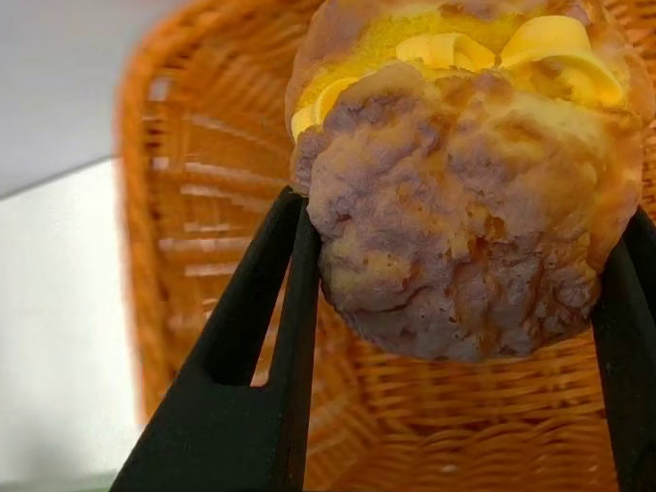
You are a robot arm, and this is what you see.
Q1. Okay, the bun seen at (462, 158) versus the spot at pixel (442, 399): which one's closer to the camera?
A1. bun seen at (462, 158)

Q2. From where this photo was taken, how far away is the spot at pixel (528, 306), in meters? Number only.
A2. 0.110

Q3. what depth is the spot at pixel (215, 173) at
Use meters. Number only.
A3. 0.229

